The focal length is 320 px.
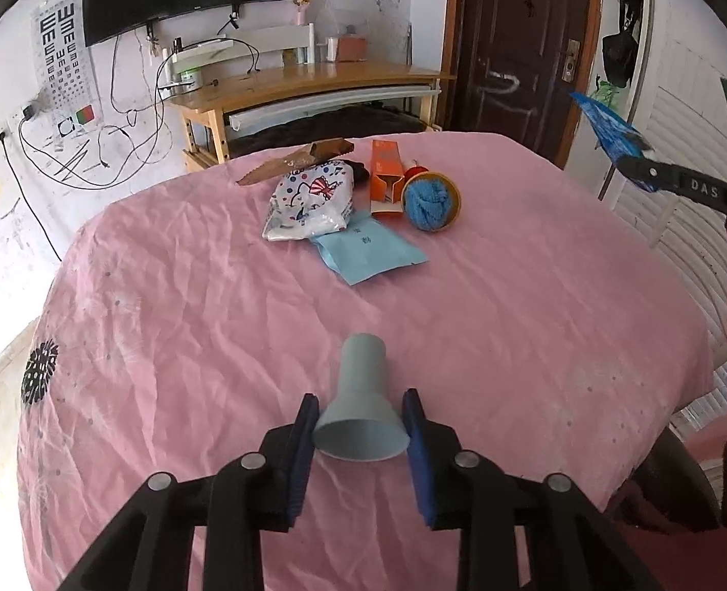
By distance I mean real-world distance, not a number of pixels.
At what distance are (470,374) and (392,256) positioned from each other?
79 mm

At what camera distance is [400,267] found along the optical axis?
18.5 centimetres

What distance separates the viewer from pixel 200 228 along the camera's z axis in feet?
0.693

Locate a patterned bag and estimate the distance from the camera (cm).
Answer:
(309, 201), 20.3 cm

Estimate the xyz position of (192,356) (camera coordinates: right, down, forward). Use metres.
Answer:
(-0.084, 0.029, 0.136)

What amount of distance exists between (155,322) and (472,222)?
0.740ft

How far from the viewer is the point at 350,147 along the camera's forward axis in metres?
0.259

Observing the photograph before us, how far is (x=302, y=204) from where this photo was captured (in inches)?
8.01

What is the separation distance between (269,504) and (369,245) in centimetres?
14.8

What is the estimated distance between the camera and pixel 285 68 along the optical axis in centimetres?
118.3

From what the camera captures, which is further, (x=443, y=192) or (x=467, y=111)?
(x=467, y=111)

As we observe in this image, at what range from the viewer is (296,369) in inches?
5.33

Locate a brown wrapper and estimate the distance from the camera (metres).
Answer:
(296, 160), 0.218 metres

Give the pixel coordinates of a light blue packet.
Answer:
(370, 249)

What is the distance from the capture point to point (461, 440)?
114mm

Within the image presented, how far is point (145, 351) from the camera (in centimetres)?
13.5

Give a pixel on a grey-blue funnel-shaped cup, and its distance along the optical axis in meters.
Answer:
(361, 400), 0.099 meters

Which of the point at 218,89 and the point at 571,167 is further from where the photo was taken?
the point at 571,167

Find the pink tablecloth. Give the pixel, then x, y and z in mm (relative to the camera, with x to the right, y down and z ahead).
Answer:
(179,334), at (-98, 19, 145)

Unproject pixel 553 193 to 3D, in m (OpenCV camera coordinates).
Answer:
(0.207, -0.116, 0.284)

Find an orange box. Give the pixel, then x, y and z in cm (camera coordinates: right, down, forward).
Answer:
[387, 175], at (1.8, -9.0, 22.2)

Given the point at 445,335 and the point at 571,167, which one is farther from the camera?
the point at 571,167

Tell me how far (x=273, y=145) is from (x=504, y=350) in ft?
3.779
